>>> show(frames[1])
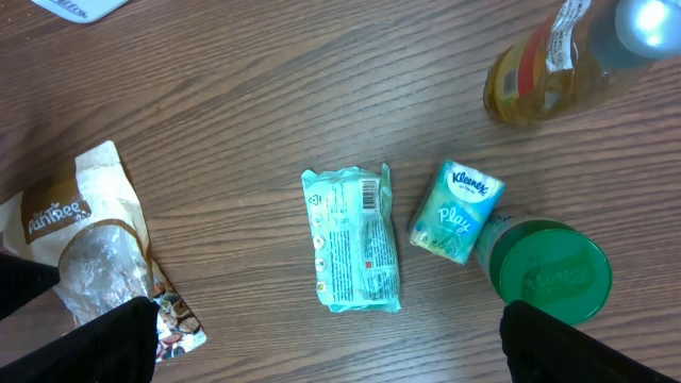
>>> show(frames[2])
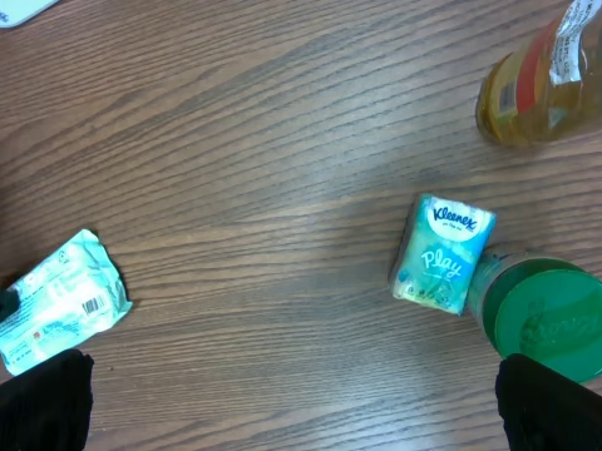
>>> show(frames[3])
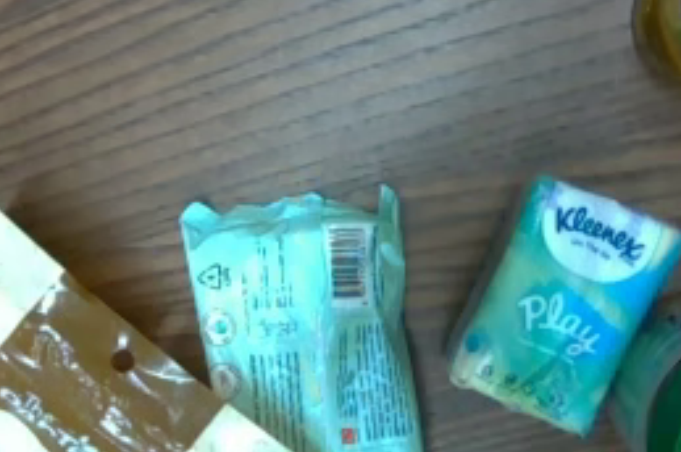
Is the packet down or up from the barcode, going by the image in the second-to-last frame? down
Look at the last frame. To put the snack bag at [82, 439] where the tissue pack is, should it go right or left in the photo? right
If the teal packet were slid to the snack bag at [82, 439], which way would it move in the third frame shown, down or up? down
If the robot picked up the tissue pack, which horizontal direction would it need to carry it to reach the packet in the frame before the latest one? left
